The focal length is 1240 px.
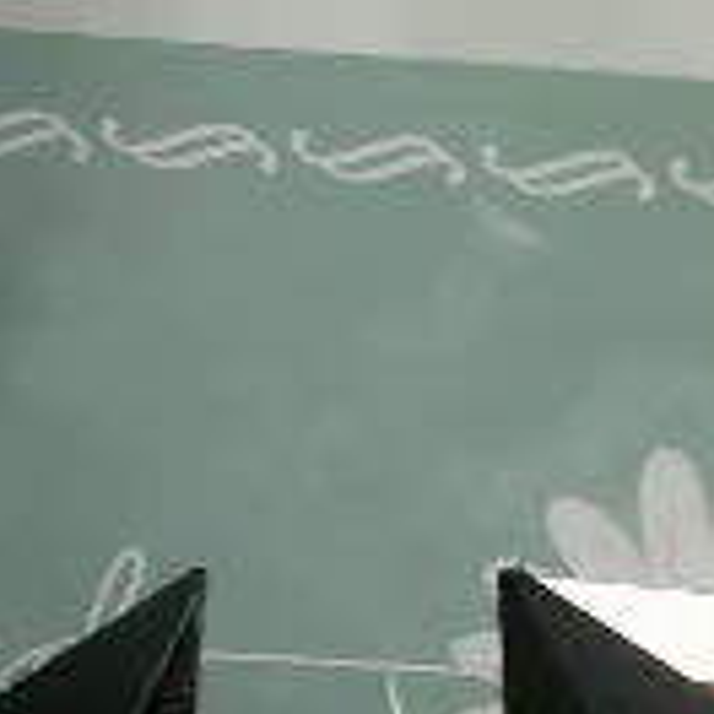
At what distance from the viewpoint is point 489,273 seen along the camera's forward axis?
23.9 cm

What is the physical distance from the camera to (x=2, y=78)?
226 millimetres

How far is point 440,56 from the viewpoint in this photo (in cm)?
22.3

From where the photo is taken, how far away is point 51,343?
0.809 feet

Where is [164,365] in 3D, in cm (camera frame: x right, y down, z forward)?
(-3.8, 0.2, 24.8)

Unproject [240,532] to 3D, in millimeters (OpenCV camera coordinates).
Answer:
(-25, 38, 264)

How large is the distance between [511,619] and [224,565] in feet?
0.321

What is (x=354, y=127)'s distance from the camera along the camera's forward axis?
0.748ft

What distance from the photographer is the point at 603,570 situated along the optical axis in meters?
0.266

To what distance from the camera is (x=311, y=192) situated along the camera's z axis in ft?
0.764

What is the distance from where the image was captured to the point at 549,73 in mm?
224

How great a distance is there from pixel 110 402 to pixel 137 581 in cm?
4.3

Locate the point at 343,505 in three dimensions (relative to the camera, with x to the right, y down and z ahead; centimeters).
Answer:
(-0.3, 3.1, 26.0)

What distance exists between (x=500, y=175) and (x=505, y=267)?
1.8 centimetres

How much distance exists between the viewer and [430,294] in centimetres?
24.1

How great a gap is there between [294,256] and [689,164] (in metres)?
0.076

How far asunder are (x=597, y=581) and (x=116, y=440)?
0.350 ft

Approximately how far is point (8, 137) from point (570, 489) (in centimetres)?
13.2
